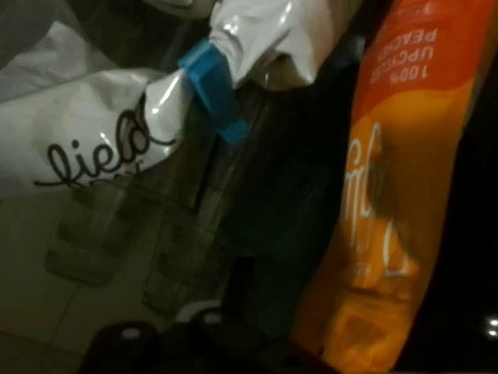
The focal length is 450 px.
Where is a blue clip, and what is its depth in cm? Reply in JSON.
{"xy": [204, 64], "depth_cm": 17.2}
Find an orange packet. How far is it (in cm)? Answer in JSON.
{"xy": [419, 70], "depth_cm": 17.6}
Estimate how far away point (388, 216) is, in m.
0.191
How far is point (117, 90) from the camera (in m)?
0.176
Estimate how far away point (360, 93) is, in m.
0.219
